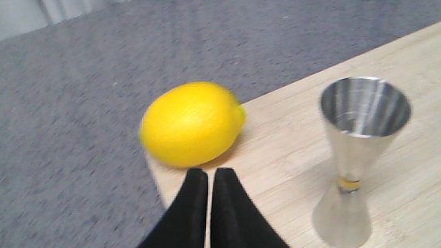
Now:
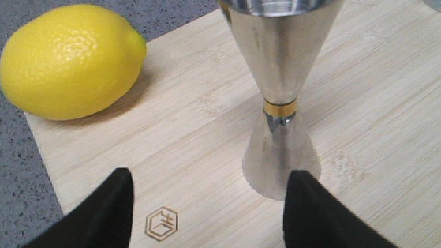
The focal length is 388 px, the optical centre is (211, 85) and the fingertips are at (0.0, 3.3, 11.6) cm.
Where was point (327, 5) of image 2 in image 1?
[393, 132]
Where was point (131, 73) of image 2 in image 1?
[232, 137]
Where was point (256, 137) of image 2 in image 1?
[326, 199]
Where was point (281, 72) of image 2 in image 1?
[356, 164]
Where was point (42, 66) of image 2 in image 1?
[177, 128]
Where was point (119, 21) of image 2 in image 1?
[228, 98]
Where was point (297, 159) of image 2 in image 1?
[356, 220]
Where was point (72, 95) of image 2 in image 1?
[194, 150]
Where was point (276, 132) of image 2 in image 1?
[343, 199]
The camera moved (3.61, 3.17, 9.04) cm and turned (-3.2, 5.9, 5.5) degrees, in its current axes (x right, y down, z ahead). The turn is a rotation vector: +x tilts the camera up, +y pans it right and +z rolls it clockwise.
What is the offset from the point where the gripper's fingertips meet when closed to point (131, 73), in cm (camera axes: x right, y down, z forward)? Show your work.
Same point in image 1: (232, 137)
Lens distortion: small
Corrected for the turn = (232, 137) rotated by (3.2, -5.9, -5.5) degrees = (196, 115)
Parallax in x = 196 - 131 = 65 px
Pixels from centre = 196 - 211 = -15 px
Depth = (focal length · move right - pixels from centre · move ahead) / parallax = (388 · 3.61 - (-15) · 9.04) / 65 = (1400.68 - (-135.6)) / 65 = 1536.28 / 65 = 23.6 cm
Right of the camera = (x - centre x) · depth / focal length = (131 - 211) · 23.6 / 388 = -4.9 cm
Down from the camera = (y - centre y) · depth / focal length = (73 - 85) · 23.6 / 388 = -0.7 cm
Offset = (right, down, depth) - fingertips = (-4.9, -0.7, 23.6) - (0.0, 3.3, 11.6) = (-4.9, -4.0, 12.0) cm
Between the fingers? no
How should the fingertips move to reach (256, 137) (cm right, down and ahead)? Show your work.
Same point in image 1: (326, 199)
Lens distortion: small
Corrected for the turn = (326, 199) rotated by (3.2, -5.9, -5.5) degrees = (291, 164)
Parallax in x = 291 - 256 = 35 px
Pixels from centre = 291 - 211 = 80 px
Depth = (focal length · move right - pixels from centre · move ahead) / parallax = (388 · 3.61 - 80 · 9.04) / 35 = (1400.68 - 723.2) / 35 = 677.48 / 35 = 19.4 cm
Right of the camera = (x - centre x) · depth / focal length = (256 - 211) · 19.4 / 388 = 2.2 cm
Down from the camera = (y - centre y) · depth / focal length = (137 - 85) · 19.4 / 388 = 2.6 cm
Offset = (right, down, depth) - fingertips = (2.2, 2.6, 19.4) - (0.0, 3.3, 11.6) = (2.2, -0.7, 7.8) cm
Between the fingers? no
